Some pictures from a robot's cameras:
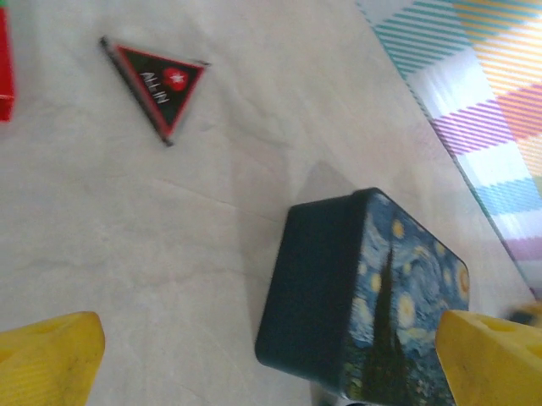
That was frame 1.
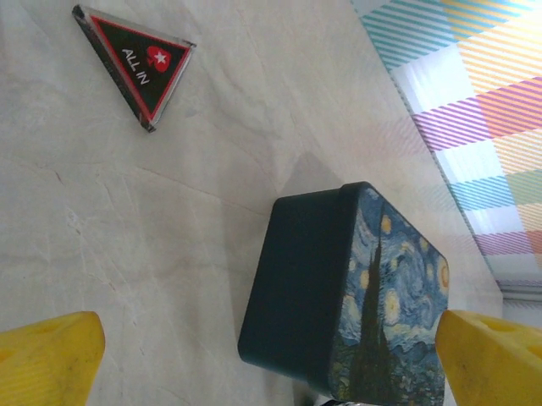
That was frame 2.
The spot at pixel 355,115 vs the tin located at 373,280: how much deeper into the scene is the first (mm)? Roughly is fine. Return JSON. {"answer_mm": 162}
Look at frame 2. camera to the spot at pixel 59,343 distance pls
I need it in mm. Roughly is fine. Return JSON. {"answer_mm": 75}
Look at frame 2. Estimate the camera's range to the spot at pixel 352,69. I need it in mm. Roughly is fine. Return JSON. {"answer_mm": 378}
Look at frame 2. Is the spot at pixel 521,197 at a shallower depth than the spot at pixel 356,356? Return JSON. {"answer": false}
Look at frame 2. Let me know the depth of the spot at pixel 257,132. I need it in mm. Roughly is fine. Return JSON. {"answer_mm": 256}
